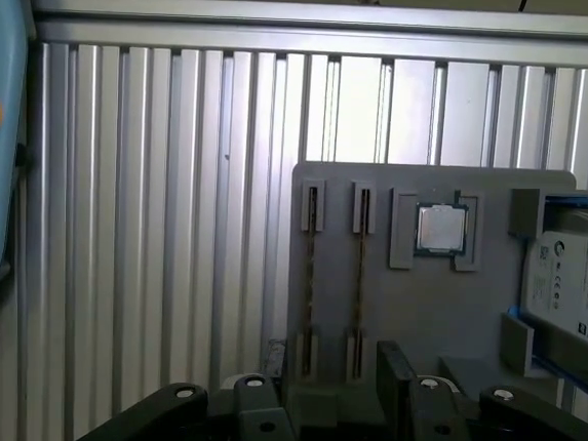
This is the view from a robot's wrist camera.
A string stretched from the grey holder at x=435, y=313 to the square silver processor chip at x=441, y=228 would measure 2.6 inches.
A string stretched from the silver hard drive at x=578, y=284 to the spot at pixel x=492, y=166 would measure 4.0 inches.
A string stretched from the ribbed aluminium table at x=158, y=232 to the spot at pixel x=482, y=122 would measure 10.1 inches.
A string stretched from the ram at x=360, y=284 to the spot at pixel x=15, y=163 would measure 10.3 inches.
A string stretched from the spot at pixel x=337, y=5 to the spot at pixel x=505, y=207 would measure 7.5 inches.
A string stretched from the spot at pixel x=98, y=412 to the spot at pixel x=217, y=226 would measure 7.1 inches.
